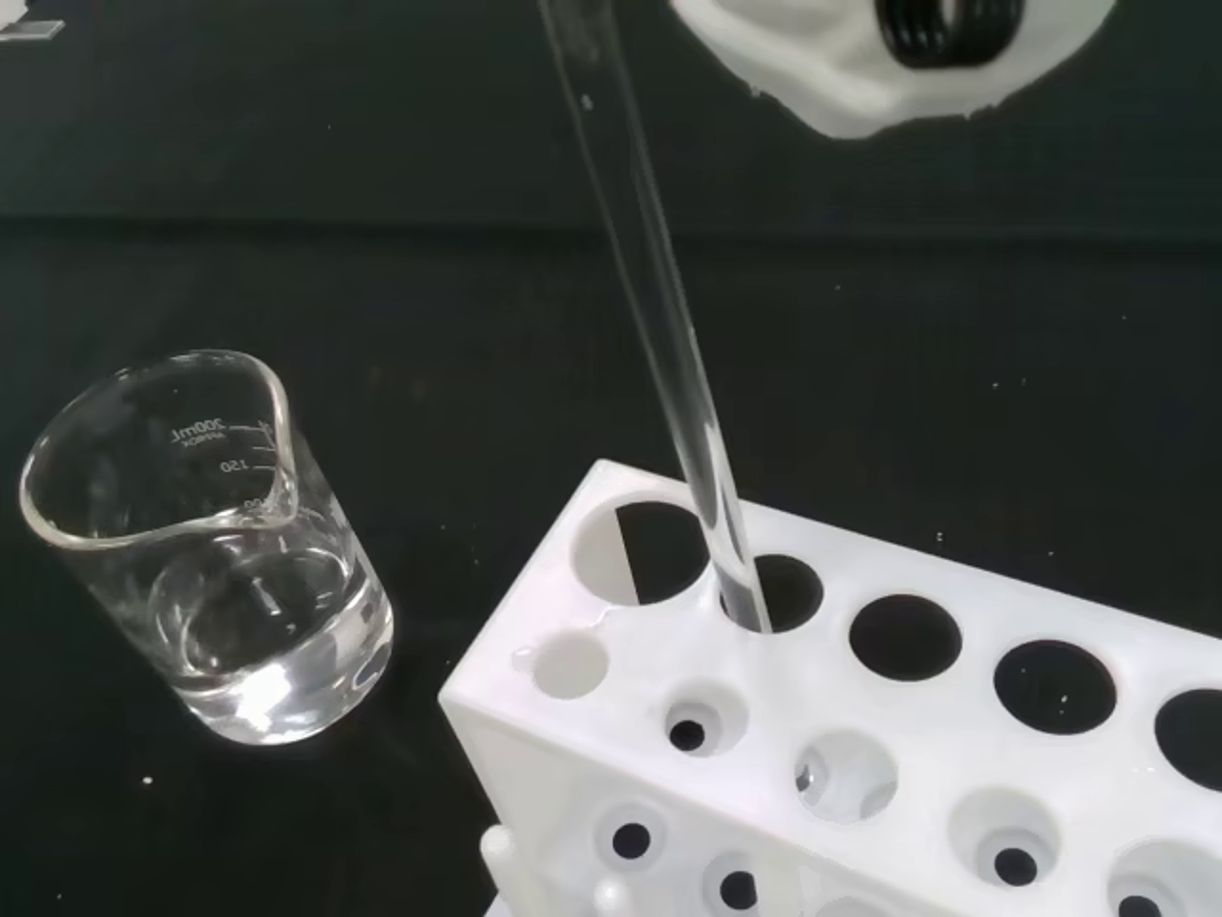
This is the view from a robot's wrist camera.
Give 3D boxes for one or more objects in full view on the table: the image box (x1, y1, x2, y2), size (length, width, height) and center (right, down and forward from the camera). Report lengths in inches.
clear glass beaker: [19, 352, 393, 745], [2.7, 2.6, 3.9], [-4.1, 1.1, 12.9] in

